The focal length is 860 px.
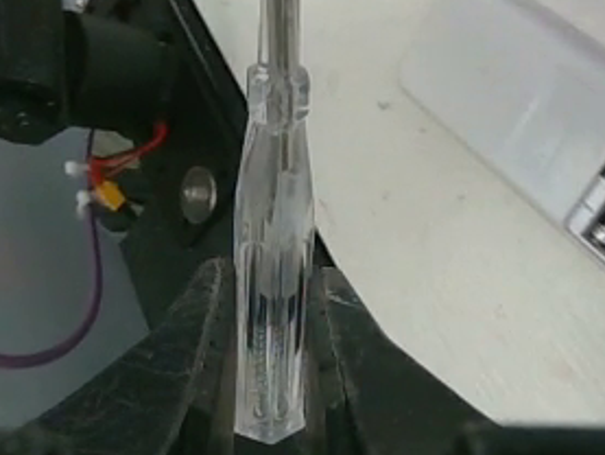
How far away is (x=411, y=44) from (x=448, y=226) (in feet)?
0.25

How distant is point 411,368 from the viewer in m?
0.10

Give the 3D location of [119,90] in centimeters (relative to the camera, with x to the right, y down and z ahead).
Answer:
(-9.8, -7.3, 45.6)

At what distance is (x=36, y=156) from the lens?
2.055 feet

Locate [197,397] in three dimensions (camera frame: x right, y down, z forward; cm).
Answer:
(-1.1, 1.7, 8.9)

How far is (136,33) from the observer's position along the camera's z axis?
466 millimetres

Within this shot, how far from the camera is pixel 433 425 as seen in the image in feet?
0.27

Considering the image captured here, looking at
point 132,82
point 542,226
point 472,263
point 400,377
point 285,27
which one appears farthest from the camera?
point 132,82

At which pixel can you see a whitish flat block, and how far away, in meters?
(555,119), 0.296 meters

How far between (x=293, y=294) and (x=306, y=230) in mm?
11

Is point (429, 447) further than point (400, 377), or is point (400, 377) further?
point (400, 377)

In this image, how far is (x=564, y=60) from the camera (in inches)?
11.74

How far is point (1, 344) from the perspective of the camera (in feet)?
2.15

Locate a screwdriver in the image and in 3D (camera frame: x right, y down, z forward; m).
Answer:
(269, 204), at (-0.005, -0.004, 0.134)

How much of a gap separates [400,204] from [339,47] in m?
0.08

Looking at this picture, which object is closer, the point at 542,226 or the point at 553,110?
the point at 553,110

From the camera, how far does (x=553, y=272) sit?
0.31 meters

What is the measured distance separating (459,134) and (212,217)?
6.71 inches

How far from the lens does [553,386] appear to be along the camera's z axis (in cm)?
31.2
